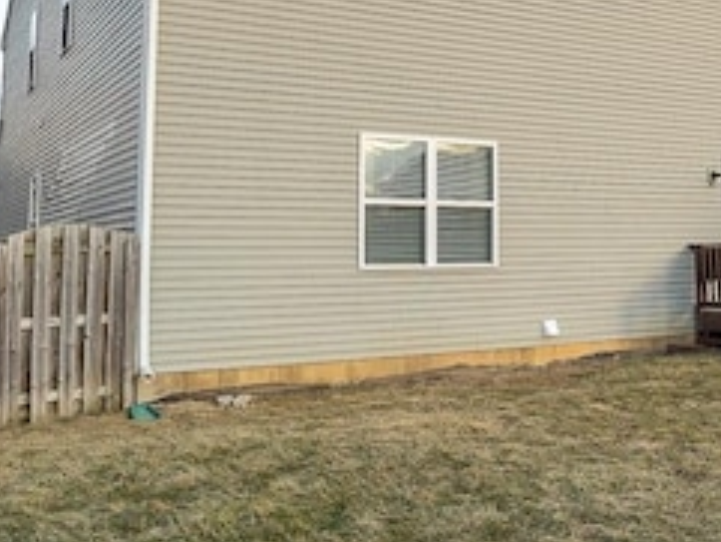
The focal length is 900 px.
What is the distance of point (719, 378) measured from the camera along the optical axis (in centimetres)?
854

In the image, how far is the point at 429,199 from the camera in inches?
375

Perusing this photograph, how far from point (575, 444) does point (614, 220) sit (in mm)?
4993

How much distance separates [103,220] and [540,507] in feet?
21.4

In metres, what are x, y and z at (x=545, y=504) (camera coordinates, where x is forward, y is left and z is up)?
(4.76, -0.98, -1.19)

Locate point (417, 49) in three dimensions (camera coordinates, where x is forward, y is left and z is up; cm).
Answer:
(943, -61, 235)

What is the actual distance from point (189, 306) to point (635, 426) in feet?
13.4

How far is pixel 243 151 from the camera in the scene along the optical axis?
8729 millimetres

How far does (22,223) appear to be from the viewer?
619 inches

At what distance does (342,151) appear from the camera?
29.8 ft

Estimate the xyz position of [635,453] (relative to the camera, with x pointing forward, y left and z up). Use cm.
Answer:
(577, -178, -117)

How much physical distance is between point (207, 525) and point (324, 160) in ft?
15.9

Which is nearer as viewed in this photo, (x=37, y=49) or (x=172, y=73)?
(x=172, y=73)

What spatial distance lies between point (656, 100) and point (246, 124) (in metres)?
5.16

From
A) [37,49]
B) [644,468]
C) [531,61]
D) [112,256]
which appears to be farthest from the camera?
[37,49]

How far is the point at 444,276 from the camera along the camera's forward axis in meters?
9.58

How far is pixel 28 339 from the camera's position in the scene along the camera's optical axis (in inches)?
311

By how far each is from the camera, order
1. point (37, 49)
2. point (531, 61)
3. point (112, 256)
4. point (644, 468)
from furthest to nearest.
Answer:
point (37, 49)
point (531, 61)
point (112, 256)
point (644, 468)

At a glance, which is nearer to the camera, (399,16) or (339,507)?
(339,507)

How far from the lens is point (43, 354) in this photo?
7888 millimetres

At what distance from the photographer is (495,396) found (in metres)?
8.12

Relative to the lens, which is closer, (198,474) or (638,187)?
(198,474)

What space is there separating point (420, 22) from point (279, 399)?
4081mm
